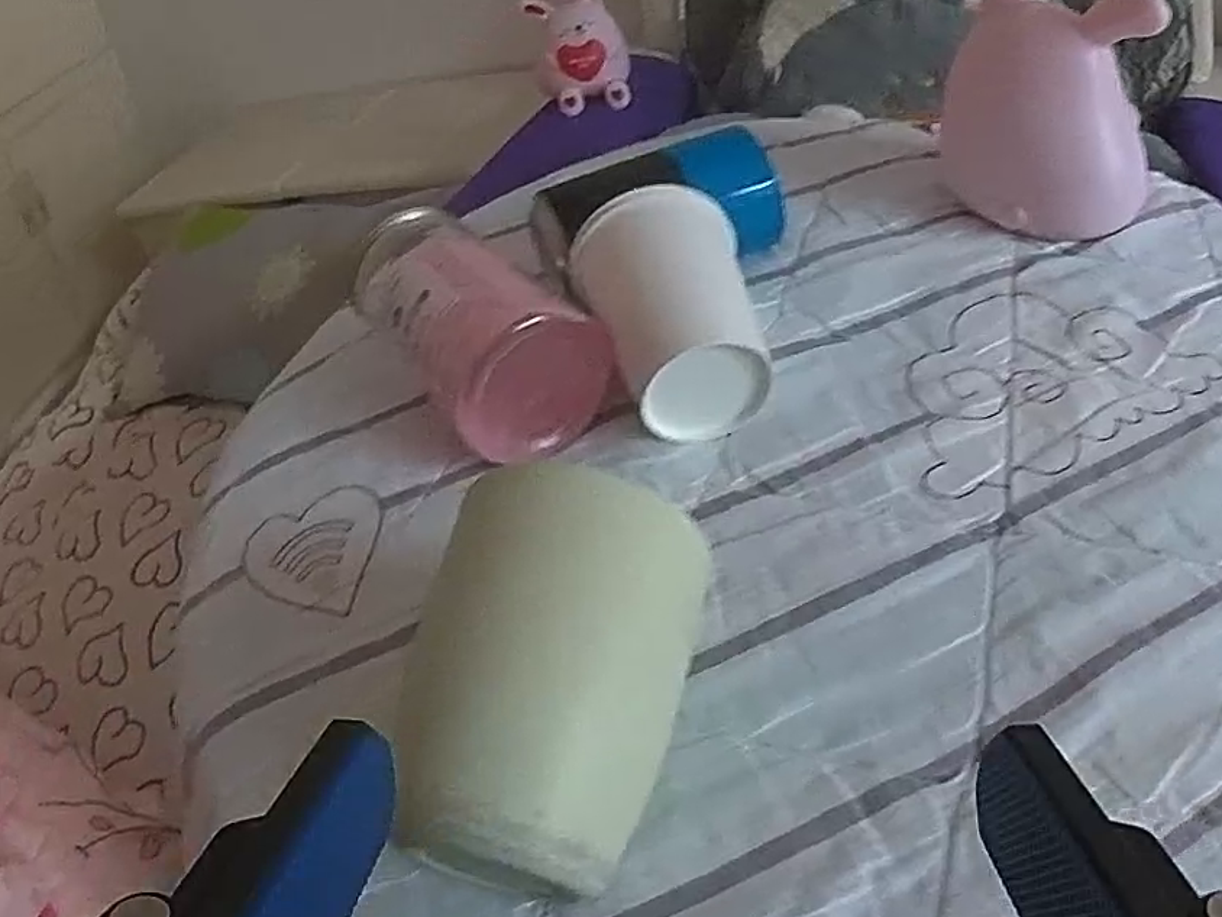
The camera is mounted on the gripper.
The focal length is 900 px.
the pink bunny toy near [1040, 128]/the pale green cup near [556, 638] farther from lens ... pink bunny toy
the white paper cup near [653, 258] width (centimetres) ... 5.5
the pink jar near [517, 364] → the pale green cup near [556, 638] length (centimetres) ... 14.1
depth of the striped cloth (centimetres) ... 29.6
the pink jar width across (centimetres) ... 5.9
